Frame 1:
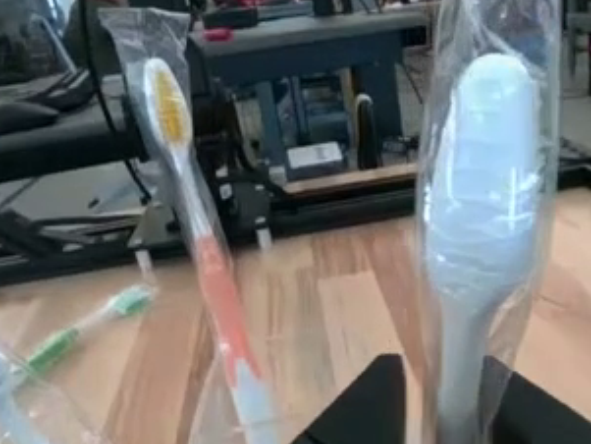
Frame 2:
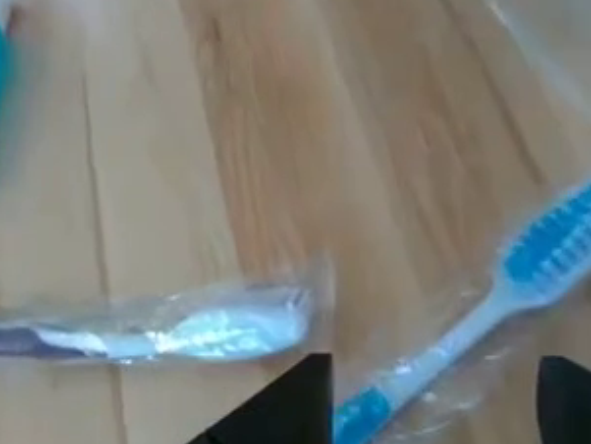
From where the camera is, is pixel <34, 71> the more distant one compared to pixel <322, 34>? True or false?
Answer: true
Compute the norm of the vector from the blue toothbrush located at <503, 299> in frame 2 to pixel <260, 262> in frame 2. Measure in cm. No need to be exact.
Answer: around 7 centimetres
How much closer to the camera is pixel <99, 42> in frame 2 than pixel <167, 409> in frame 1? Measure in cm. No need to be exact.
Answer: 12 centimetres
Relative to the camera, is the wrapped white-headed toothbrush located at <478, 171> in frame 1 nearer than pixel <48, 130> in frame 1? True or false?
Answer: true
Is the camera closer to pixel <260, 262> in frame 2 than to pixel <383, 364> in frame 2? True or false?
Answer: false
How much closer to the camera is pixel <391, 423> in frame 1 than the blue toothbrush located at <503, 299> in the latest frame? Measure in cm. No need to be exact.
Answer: 5 centimetres
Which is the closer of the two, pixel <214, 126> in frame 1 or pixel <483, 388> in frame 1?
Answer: pixel <483, 388> in frame 1
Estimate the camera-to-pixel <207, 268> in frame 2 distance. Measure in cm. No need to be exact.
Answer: around 18 centimetres
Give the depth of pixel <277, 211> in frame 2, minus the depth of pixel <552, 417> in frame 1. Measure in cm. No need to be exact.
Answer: 10 centimetres
